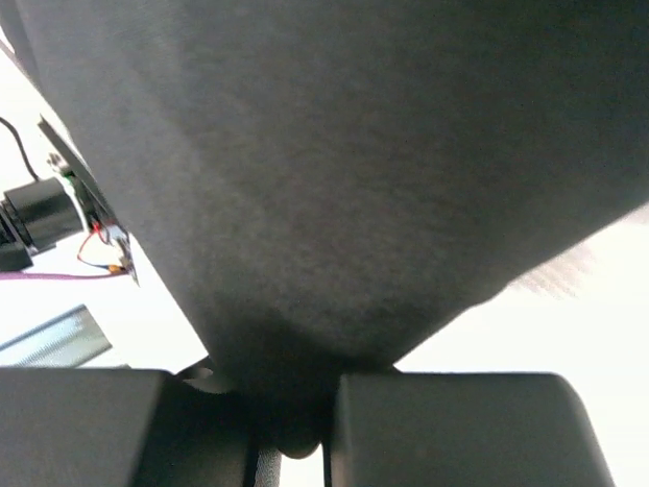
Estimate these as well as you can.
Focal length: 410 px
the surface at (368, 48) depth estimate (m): 0.077
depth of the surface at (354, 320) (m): 0.088
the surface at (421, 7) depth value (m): 0.071
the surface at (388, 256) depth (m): 0.083
